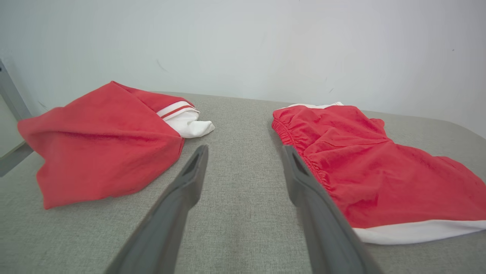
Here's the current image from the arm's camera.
Query: Could you tell me the width of the garment at (x=107, y=140)?
[A] 23.3cm
[B] 42.7cm
[C] 12.7cm
[D] 6.9cm
Result: [C]
Query: depth from camera for the garment at (x=107, y=140)
[A] 19.4cm
[B] 28.8cm
Result: [A]
